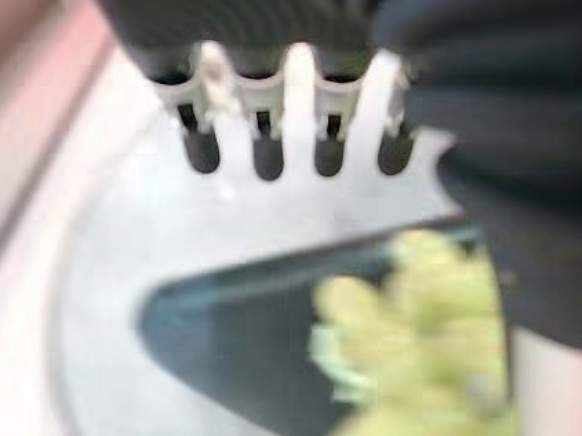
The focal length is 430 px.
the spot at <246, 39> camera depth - 0.09 m
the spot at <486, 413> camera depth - 0.13 m
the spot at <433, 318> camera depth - 0.15 m
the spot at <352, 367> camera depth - 0.16 m
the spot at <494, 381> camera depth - 0.13 m
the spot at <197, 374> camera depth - 0.24 m
